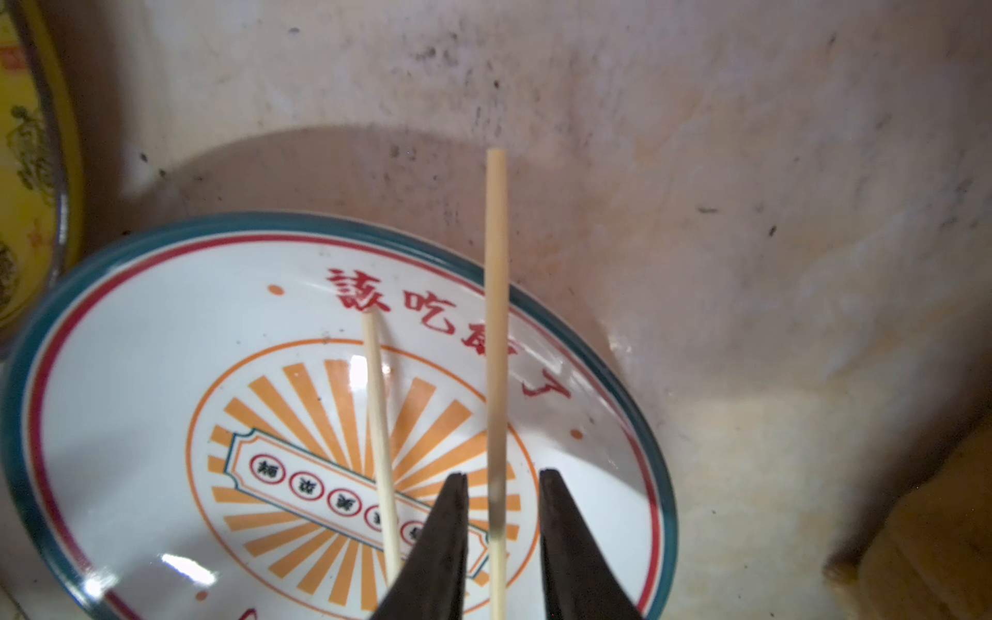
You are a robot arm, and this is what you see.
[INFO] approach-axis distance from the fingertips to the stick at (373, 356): 24 mm
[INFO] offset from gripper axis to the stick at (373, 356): 39 mm to the left, then 29 mm up
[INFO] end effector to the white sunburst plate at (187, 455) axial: 25 mm
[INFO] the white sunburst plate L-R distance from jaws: 112 mm to the left
